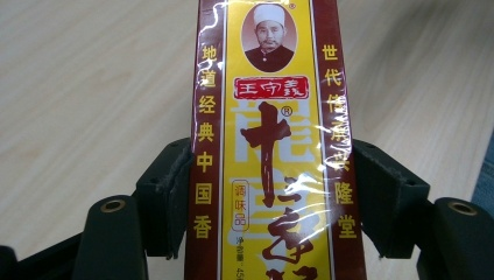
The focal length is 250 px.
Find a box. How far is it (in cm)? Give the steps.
Pixel: (273, 230)
Opposite edges: (192, 140), (351, 140)
Size in the image = 351 - 192 = 159 px
Physical size ~ 5.1 cm
Distance from the camera = focal length * physical size / size in the image = 250 * 5.1 / 159 = 8.0 cm
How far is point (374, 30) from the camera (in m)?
0.21
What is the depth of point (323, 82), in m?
0.09
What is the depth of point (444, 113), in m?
0.18
